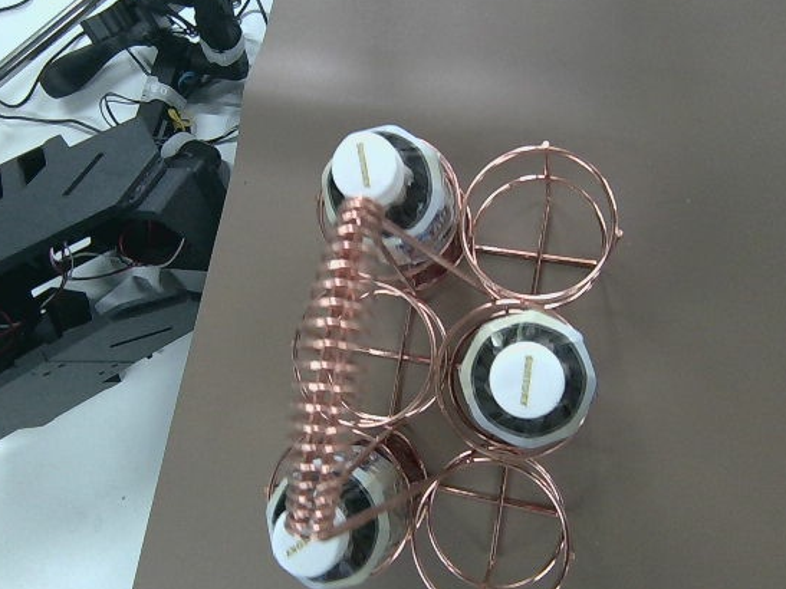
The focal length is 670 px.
the white cap @ (526, 372) width estimate: 3 cm
distance camera to the white cap @ (526, 372): 27 cm
